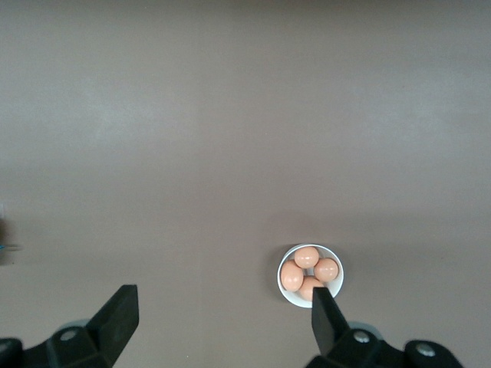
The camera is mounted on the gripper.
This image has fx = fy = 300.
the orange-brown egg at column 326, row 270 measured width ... 4.3 cm
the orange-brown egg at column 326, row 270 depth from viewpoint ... 53.0 cm
